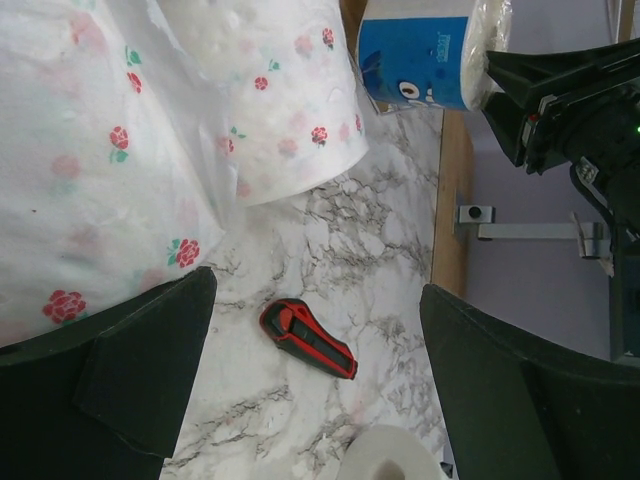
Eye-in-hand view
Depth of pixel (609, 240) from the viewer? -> 0.647 metres
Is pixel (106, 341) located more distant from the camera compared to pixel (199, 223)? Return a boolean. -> False
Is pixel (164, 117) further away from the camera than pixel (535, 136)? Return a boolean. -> False
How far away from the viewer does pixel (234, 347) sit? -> 0.282 metres
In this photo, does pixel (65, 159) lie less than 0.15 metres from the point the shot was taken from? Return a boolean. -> True
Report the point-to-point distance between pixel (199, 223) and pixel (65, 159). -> 0.042 metres
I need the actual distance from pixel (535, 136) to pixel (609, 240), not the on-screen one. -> 0.461 metres
